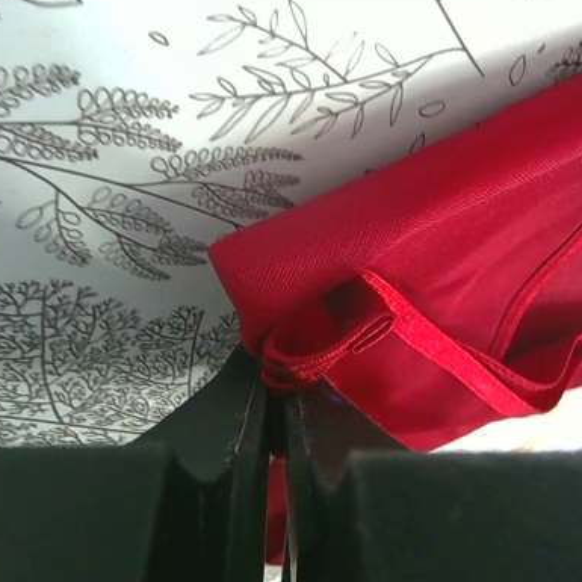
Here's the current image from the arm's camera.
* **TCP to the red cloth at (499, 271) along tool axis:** 3.4cm.
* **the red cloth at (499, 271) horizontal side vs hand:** Right.
